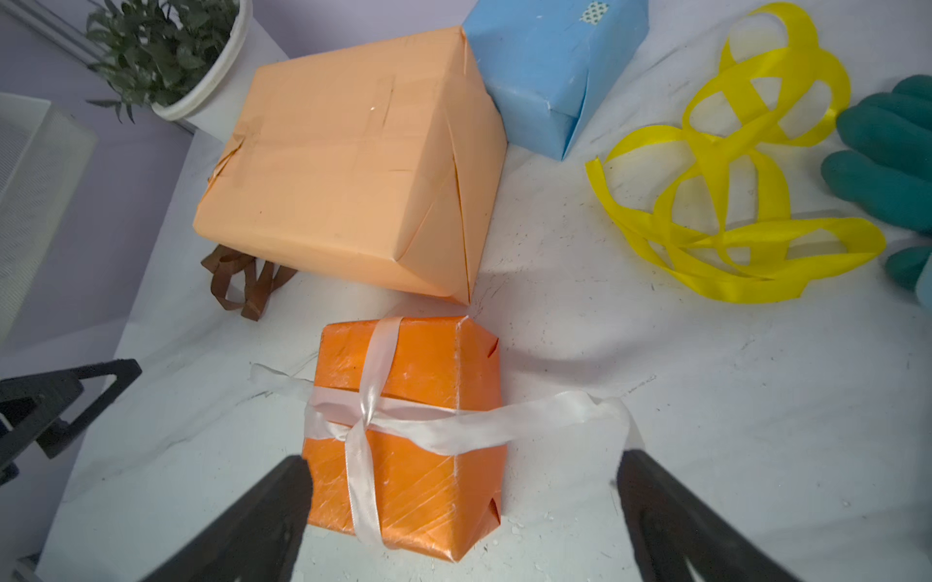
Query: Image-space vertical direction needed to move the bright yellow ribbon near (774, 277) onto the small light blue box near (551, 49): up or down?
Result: up
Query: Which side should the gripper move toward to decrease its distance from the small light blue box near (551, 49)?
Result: right
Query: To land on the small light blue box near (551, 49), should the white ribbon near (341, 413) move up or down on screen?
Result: up
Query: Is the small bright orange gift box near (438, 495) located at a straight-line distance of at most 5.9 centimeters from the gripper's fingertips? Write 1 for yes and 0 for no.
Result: 0
